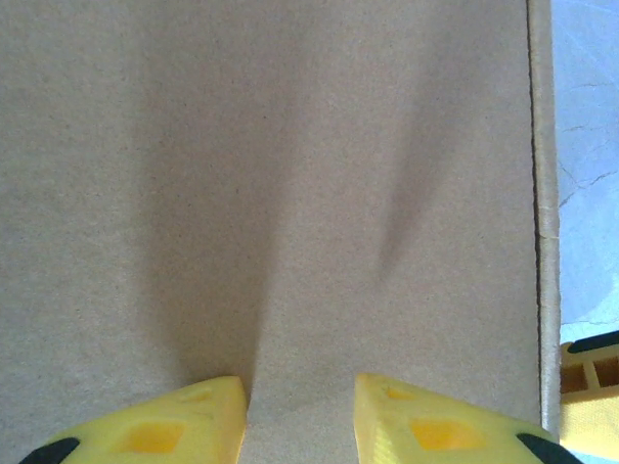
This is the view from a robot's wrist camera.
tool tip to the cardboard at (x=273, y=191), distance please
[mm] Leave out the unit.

47

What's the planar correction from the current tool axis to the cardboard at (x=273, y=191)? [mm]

left 5, up 44

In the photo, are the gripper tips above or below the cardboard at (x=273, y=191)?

below

